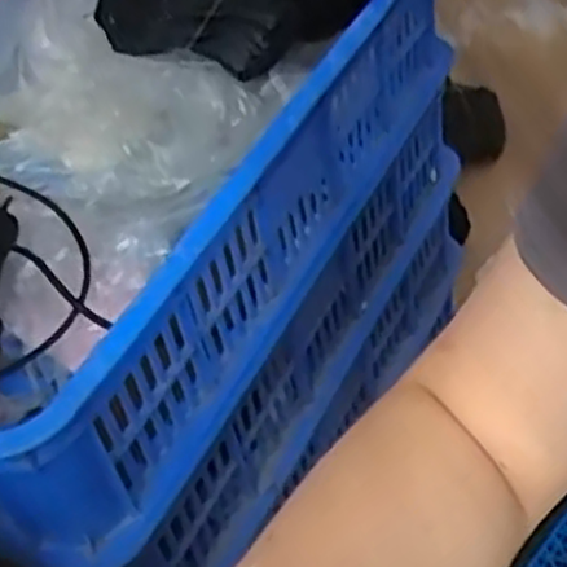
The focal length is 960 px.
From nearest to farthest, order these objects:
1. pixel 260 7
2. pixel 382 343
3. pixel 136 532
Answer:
pixel 136 532
pixel 260 7
pixel 382 343

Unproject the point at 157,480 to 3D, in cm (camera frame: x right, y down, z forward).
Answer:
(-8.0, 12.5, 62.3)

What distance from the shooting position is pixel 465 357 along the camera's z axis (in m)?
0.37

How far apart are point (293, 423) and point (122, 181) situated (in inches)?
9.79

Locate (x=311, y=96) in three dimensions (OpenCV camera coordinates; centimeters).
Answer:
(1.8, -12.4, 63.5)

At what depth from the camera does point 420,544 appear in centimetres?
31.6

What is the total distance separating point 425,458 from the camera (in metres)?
0.34

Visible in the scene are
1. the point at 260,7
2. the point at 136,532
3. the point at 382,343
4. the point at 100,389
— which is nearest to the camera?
the point at 100,389

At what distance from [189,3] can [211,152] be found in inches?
4.86

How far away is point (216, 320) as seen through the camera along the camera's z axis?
64.5 cm

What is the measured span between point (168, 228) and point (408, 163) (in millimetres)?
248

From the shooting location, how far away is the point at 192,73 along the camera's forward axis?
0.75 metres

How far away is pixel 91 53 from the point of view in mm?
836

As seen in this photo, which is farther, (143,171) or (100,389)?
(143,171)

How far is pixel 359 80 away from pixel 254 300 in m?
0.19

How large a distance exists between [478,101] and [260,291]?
897mm

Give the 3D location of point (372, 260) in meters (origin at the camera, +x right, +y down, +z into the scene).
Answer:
(0.080, -0.020, 0.860)

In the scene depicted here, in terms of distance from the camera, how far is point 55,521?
1.964 ft

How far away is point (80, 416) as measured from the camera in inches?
20.41

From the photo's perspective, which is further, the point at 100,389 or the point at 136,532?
the point at 136,532

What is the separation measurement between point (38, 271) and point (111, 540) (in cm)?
21.1

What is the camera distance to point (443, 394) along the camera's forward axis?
0.38 meters

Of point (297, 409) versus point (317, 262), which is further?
point (297, 409)
